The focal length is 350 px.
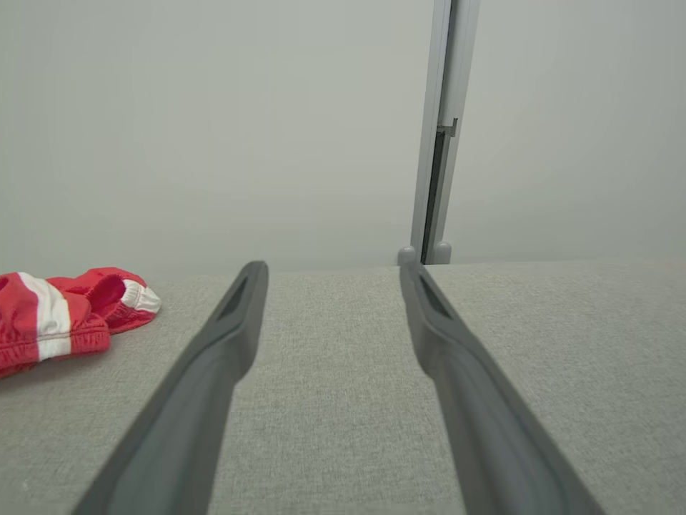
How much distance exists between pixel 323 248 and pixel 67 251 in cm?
52.1

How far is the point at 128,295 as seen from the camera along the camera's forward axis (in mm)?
302

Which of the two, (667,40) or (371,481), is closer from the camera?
(371,481)

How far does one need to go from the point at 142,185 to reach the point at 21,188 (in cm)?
22.3

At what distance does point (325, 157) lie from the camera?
0.649m

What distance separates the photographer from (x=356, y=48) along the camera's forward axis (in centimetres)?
57.7

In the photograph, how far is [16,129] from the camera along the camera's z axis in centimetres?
57.0

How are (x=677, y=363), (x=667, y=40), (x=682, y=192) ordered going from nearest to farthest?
(x=677, y=363) < (x=667, y=40) < (x=682, y=192)

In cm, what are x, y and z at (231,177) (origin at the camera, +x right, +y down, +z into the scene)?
(-21.1, -15.4, 64.6)

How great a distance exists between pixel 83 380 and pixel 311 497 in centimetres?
20.1

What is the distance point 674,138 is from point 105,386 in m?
1.062

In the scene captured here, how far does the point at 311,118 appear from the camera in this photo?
61.8 centimetres

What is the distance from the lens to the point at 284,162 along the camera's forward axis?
2.119 ft

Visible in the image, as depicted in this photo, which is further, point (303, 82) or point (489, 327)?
point (303, 82)

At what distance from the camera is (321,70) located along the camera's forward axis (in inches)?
23.08

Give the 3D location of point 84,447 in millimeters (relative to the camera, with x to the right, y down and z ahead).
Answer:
(-161, 118, 200)

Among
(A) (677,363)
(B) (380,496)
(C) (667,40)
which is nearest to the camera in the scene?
(B) (380,496)

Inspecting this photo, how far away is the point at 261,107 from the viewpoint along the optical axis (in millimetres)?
602

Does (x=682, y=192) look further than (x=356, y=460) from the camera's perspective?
Yes

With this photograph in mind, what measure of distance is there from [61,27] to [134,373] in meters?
0.594

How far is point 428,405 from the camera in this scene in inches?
8.85

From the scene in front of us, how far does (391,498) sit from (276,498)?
6.2cm

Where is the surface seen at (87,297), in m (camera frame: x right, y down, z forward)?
(-0.228, 0.035, 0.296)
